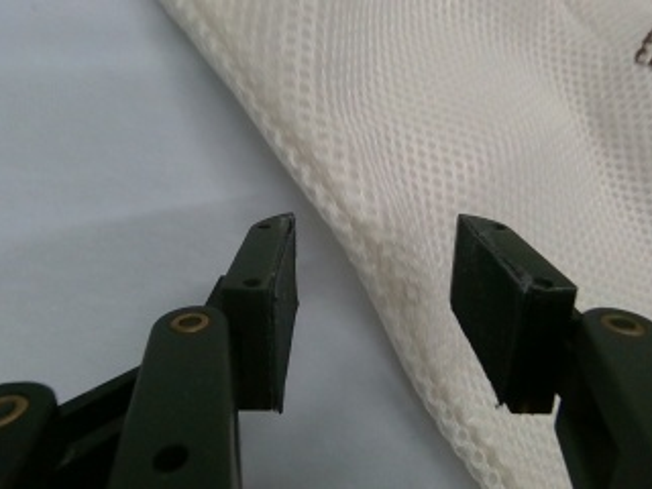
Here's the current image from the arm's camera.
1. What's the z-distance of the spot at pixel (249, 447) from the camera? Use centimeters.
Roughly 12.4 cm.
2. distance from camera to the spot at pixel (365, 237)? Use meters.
Roughly 0.129 m.
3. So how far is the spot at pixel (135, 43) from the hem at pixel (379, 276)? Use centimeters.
Roughly 11.2 cm.
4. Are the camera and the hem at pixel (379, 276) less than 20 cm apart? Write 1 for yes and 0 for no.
1
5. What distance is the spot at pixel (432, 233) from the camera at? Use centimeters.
Roughly 15.5 cm.
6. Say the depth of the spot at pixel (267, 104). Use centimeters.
Roughly 13.4 cm.
